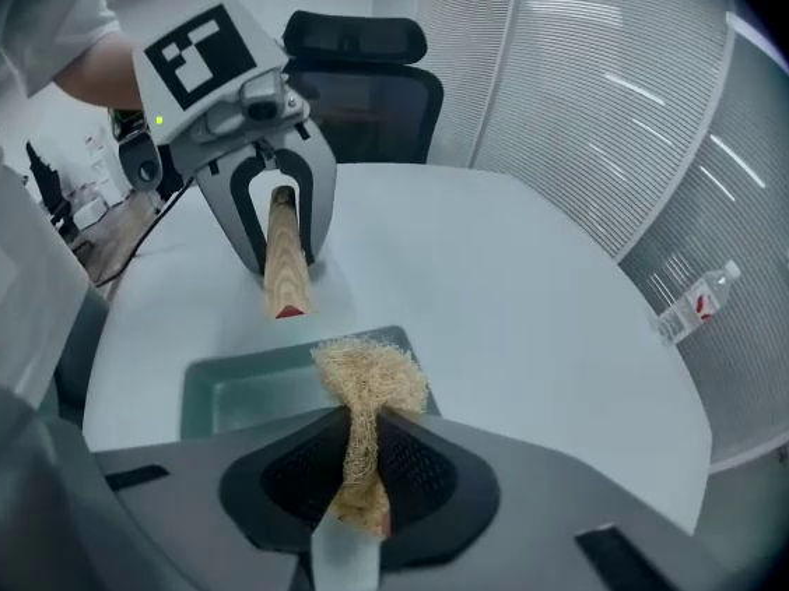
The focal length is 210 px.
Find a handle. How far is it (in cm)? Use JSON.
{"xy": [284, 271], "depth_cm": 15.6}
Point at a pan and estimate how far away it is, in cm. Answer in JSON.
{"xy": [253, 382], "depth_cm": 15.1}
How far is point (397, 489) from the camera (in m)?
0.080
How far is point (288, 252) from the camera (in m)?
0.165
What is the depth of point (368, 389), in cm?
10.9
